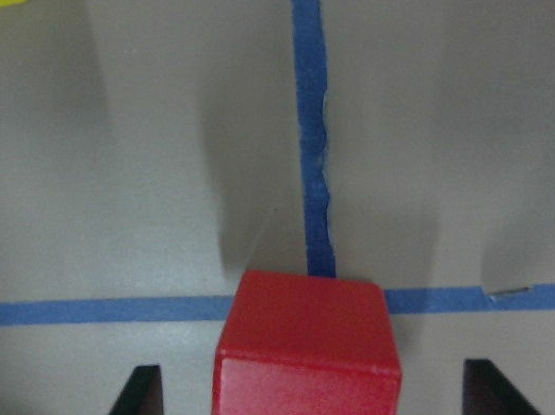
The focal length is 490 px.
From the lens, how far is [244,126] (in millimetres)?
160

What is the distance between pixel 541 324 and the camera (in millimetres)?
174

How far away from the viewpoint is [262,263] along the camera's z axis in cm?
17.6

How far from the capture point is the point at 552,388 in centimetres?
18.1

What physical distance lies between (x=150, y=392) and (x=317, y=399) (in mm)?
45

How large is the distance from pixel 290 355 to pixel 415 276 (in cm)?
6.2

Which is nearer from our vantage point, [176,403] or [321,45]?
[321,45]

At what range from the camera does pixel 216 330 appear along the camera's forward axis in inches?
7.30

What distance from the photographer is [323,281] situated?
17.1 cm

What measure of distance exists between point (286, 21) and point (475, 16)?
56 mm

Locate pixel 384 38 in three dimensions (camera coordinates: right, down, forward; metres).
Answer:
(0.032, -0.051, 0.148)

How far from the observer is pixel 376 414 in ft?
0.43

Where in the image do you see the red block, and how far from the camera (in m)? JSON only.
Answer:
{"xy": [309, 365], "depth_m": 0.131}

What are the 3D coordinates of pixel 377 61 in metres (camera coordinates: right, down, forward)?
(0.031, -0.045, 0.151)

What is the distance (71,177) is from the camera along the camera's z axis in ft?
0.56

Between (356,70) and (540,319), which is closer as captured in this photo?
(356,70)

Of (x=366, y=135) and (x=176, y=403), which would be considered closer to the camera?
(x=366, y=135)
